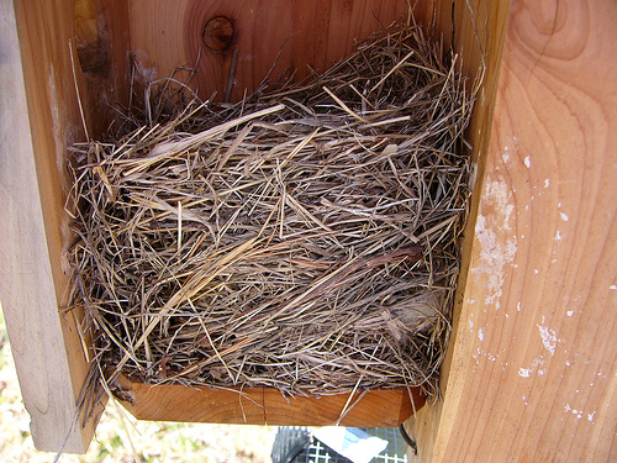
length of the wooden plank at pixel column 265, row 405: 127 mm
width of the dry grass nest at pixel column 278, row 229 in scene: 123 mm
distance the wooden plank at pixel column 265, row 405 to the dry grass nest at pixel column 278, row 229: 78 mm
